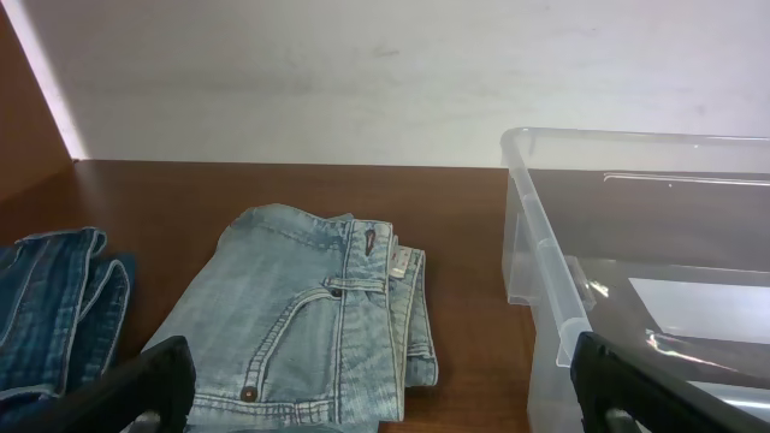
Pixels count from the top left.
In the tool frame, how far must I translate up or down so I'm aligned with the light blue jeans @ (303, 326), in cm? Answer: The gripper should go 12.7cm down.
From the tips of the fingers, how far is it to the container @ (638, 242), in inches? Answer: About 15.1in.
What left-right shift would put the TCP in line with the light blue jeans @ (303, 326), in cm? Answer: Approximately 6.0cm left.
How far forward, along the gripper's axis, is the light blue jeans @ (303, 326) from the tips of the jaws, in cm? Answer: 15.2cm ahead.
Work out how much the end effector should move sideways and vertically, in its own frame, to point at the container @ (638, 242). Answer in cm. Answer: It's 25.0cm right and 11.9cm down.
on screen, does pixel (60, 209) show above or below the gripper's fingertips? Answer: In the camera image, pixel (60, 209) is above the gripper's fingertips.
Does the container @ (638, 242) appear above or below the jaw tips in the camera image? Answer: The container @ (638, 242) appears above the jaw tips in the camera image.
